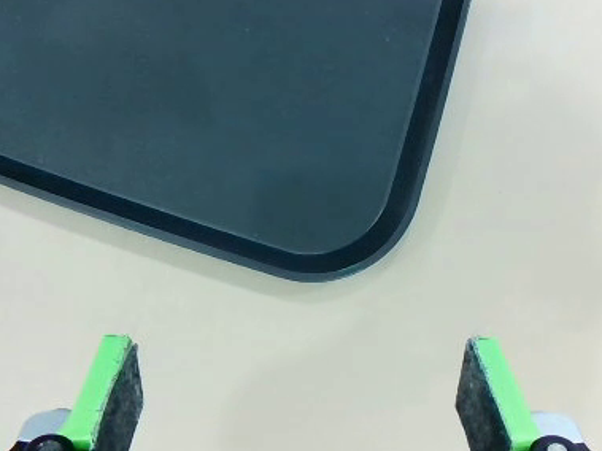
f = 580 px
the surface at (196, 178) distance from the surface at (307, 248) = 0.071 metres.
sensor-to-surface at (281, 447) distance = 0.311 metres.
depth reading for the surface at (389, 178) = 0.316 metres.
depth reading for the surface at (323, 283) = 0.315 metres.
